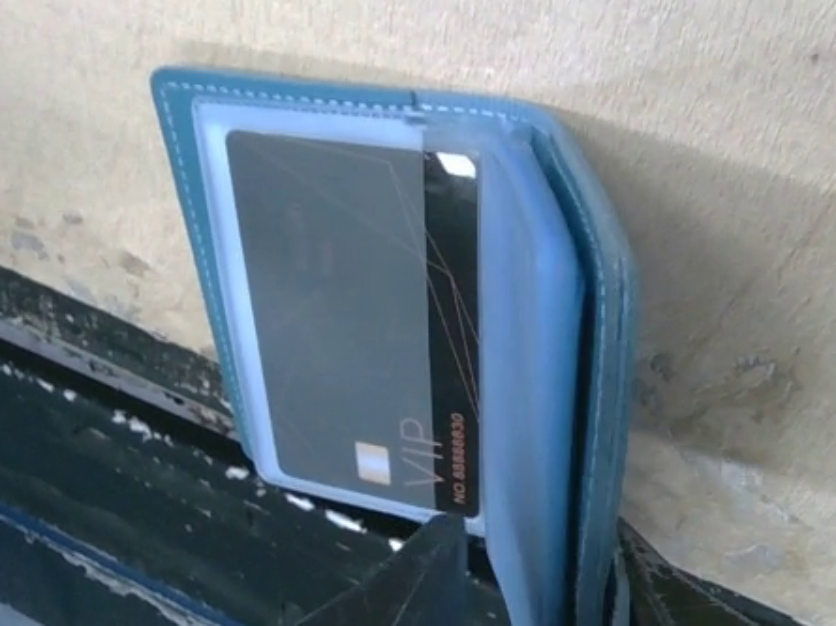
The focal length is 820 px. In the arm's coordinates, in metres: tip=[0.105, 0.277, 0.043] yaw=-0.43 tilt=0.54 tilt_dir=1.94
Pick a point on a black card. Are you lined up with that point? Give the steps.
Black card: at (337, 320)
Going straight down, the gripper lands at: (592, 451)
Offset right in the image ≈ -0.054 m
Offset up in the image ≈ 0.027 m
Image right, in the arm's axes = (cos(yaw), sin(yaw)) = (cos(-0.43), sin(-0.43)) = (0.909, -0.417)
Image up, in the arm's axes = (-sin(yaw), cos(yaw)) = (0.417, 0.909)
Move = offset right · image right + offset up · image up = -0.054 · (0.909, -0.417) + 0.027 · (0.417, 0.909) = (-0.038, 0.047) m
Target = tip + move = (0.105, 0.277) + (-0.038, 0.047) = (0.067, 0.324) m
Length of the move = √((-0.038)² + 0.047²) = 0.060 m
Lined up (within 0.02 m)? 0.060 ≥ 0.02, so no
